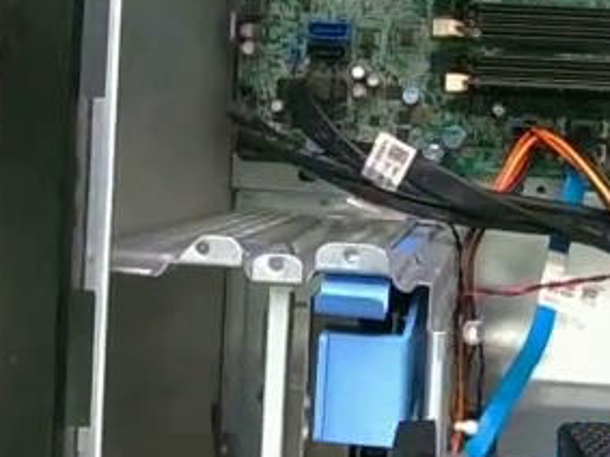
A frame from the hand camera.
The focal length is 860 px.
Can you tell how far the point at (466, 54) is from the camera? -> 0.315 meters
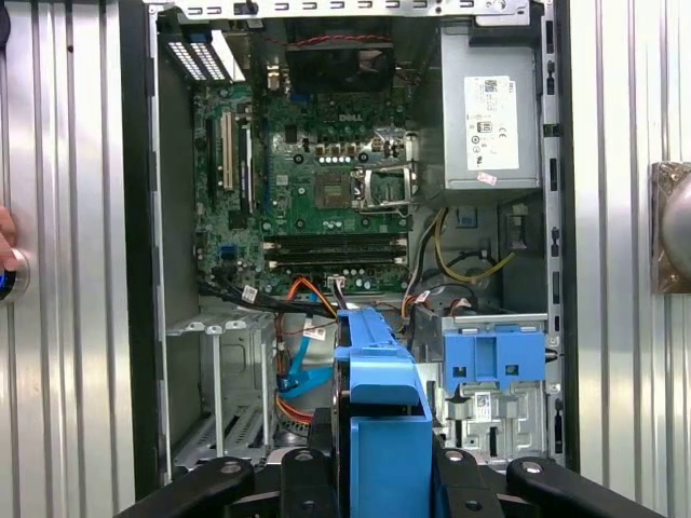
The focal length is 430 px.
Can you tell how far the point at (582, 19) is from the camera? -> 0.513 meters
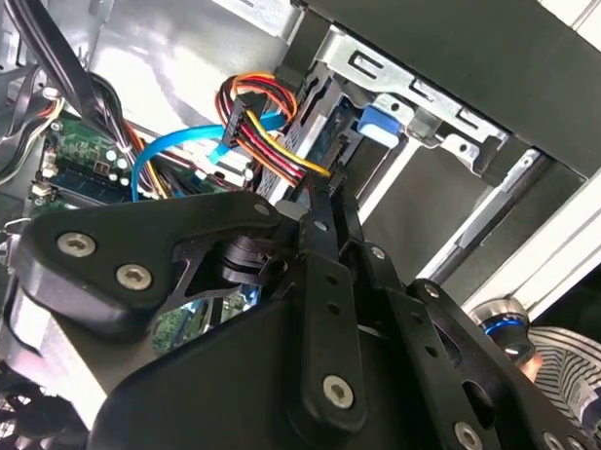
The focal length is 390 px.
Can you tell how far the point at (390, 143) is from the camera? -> 0.154 meters
